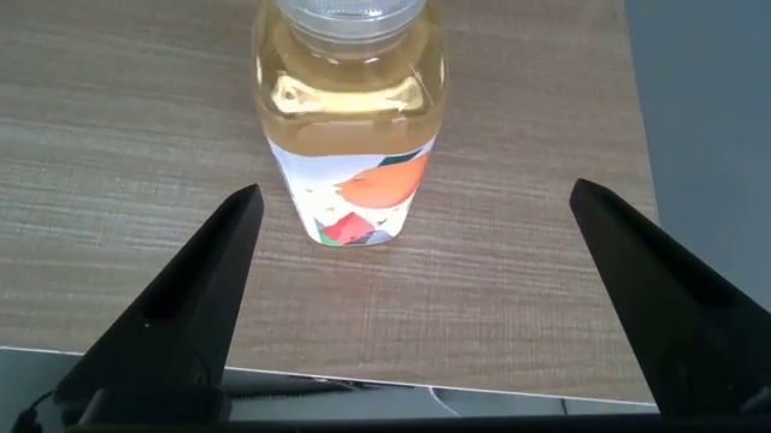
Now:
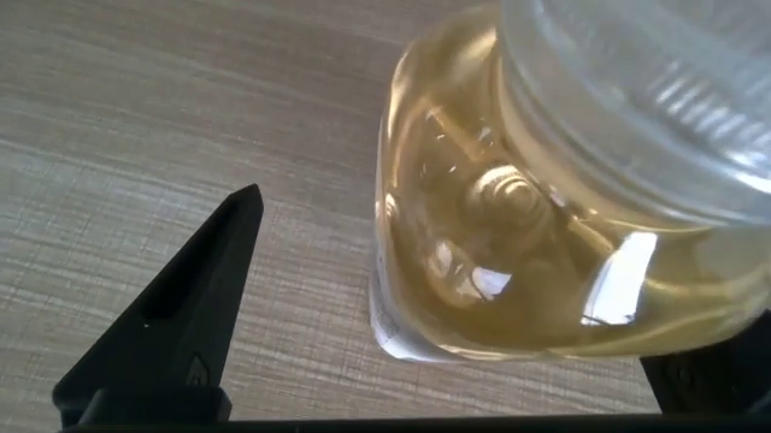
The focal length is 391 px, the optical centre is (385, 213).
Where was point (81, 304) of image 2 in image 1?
[75, 230]
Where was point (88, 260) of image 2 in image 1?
[76, 198]
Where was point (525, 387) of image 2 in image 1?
[420, 255]
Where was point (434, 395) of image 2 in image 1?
[351, 266]
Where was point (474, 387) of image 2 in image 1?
[381, 258]
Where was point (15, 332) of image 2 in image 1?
[28, 253]
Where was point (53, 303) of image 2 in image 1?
[54, 231]
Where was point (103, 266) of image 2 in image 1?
[88, 201]
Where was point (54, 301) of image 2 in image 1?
[55, 229]
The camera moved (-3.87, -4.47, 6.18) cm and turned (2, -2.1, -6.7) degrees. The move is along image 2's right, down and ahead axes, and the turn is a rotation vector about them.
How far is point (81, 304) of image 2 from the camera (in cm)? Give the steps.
Same point in image 1: (75, 230)
Lens distortion: small
With the camera's turn undone = (75, 230) rotated by (-2, 2.1, 6.7) degrees = (97, 208)
Disparity in y = 208 − 304 = -96 px
Pixels from centre = 208 − 213 = -5 px
Depth = (focal length × move down − pixels from centre × move ahead) ÷ disparity = (391 × (-4.47) − (-5) × 6.18) ÷ (-96) = (-1747.77 − (-30.9)) ÷ (-96) = -1716.87 ÷ (-96) = 17.9 cm
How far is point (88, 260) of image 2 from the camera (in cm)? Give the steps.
Same point in image 1: (76, 198)
Lens distortion: small
With the camera's turn undone = (76, 198) rotated by (-2, 2.1, 6.7) degrees = (102, 178)
Disparity in y = 178 − 260 = -82 px
Pixels from centre = 178 − 213 = -35 px
Depth = (focal length × move down − pixels from centre × move ahead) ÷ disparity = (391 × (-4.47) − (-35) × 6.18) ÷ (-82) = (-1747.77 − (-216.3)) ÷ (-82) = -1531.47 ÷ (-82) = 18.7 cm
